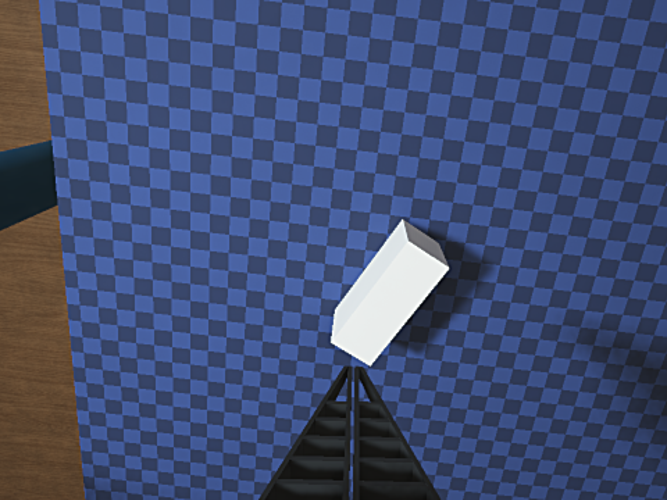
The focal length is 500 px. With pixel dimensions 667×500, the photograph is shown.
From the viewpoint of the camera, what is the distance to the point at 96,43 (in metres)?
0.29

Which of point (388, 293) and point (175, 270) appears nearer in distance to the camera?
point (388, 293)

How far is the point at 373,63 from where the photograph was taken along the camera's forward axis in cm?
28.4

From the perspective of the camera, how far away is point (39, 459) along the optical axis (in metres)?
1.63

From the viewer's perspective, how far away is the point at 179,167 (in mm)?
311

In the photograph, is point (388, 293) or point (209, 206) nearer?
point (388, 293)

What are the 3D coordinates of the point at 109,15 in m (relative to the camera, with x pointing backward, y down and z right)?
(-0.284, -0.130, -0.125)

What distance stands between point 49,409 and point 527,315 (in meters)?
1.64

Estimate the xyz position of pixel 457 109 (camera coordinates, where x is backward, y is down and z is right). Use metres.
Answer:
(-0.289, -0.082, 0.072)

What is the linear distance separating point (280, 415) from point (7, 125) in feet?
4.11

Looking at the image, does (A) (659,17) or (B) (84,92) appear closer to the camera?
(A) (659,17)

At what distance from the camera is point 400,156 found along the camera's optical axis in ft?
0.98

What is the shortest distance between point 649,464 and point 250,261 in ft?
1.08

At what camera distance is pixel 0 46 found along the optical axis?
1.20 metres

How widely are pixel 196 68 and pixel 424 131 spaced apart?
136 mm

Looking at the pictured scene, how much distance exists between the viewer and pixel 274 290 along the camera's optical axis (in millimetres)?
336

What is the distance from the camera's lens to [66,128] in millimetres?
307
